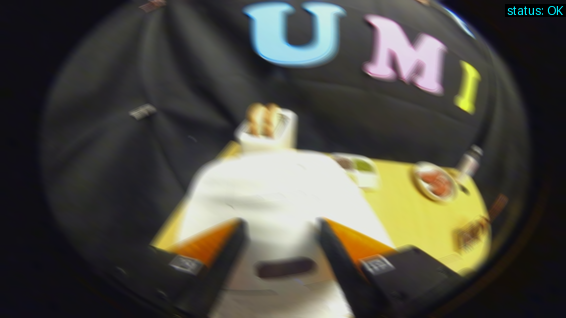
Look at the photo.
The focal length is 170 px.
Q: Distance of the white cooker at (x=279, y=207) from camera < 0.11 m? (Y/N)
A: N.
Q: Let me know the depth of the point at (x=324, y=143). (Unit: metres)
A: 0.621
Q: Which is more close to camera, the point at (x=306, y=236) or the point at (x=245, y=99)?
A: point at (x=306, y=236)
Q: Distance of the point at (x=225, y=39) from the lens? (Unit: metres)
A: 0.402
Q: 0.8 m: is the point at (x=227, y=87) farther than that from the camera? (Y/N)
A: N.
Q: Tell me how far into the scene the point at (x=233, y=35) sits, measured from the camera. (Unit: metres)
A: 0.393
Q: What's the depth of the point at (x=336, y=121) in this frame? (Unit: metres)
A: 0.557
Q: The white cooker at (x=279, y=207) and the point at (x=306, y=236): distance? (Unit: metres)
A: 0.057
